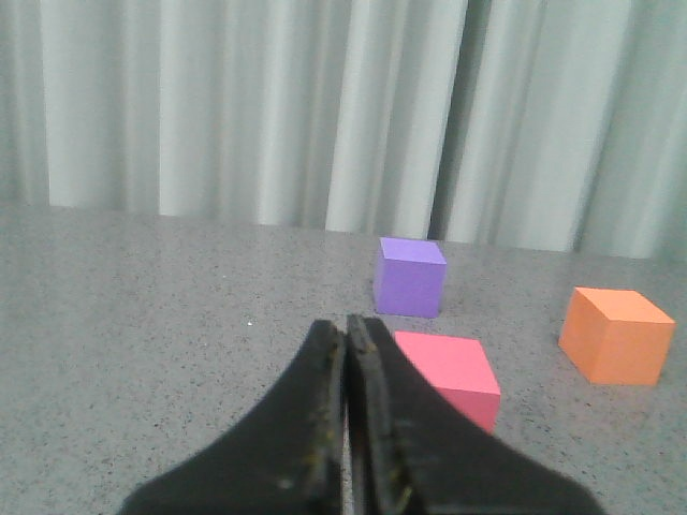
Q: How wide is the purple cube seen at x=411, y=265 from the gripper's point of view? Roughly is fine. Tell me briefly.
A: Approximately 67 millimetres.
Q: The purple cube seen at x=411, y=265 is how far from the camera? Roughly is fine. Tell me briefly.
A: It's about 503 millimetres away.
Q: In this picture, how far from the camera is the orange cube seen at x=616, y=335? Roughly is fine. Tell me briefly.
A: Depth: 431 millimetres.
